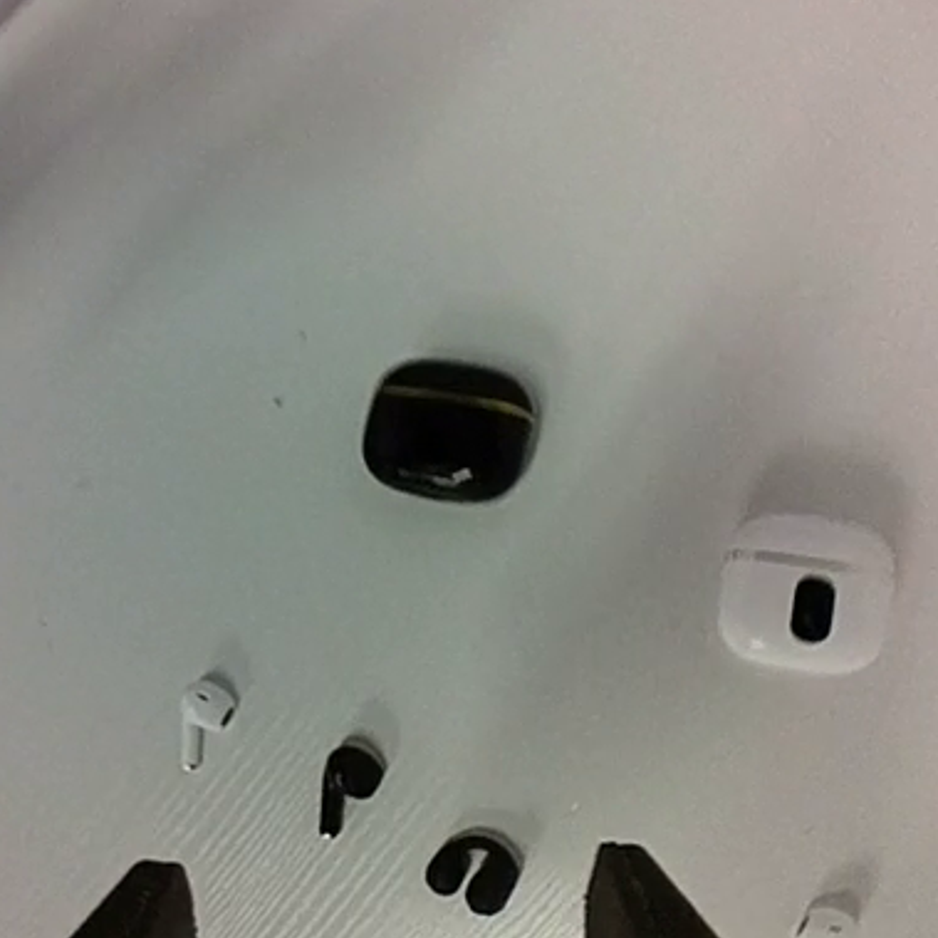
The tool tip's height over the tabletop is 16.7 cm.
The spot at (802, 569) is 2.3 cm above the tabletop.
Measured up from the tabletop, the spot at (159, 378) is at 0.0 cm.
